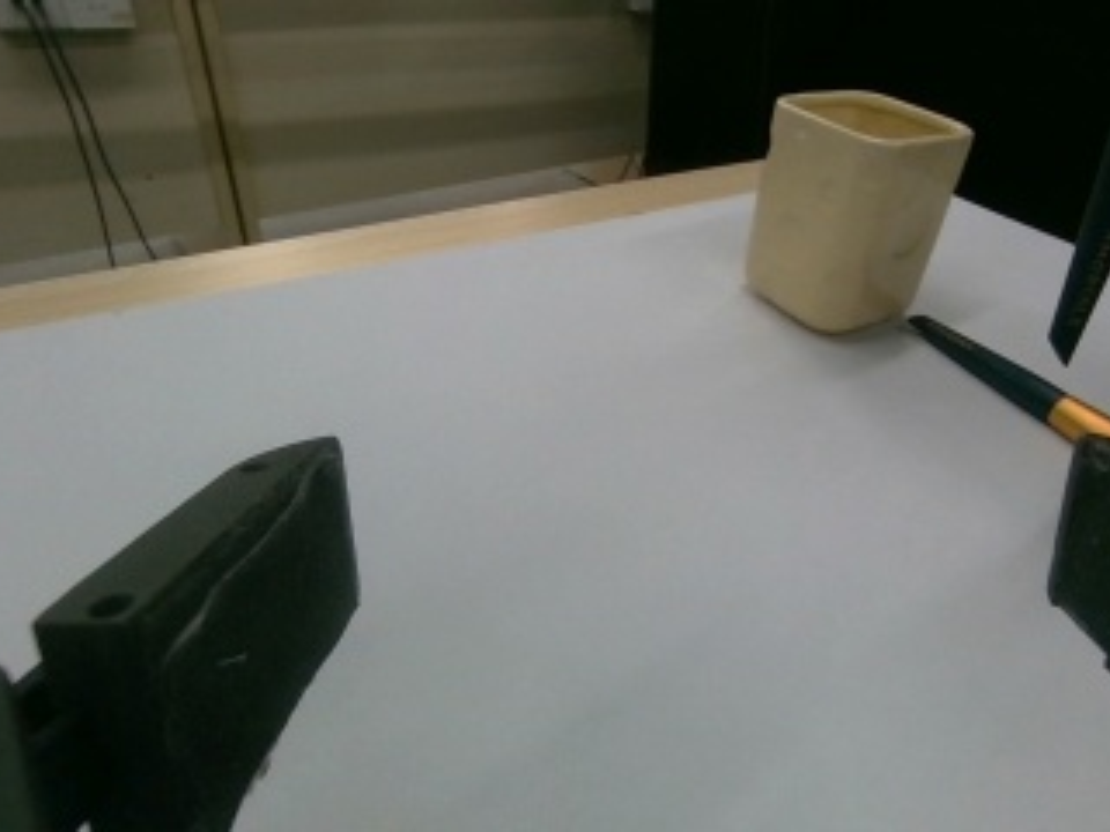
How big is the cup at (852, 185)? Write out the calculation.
True size ≈ 13.6 cm
Edges: (807, 323), (883, 96)
Size in pixels = √((883 − 807)² + (323 − 96)²) = 239 px
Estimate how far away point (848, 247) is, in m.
0.380
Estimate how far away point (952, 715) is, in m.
0.234
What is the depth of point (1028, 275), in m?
0.511
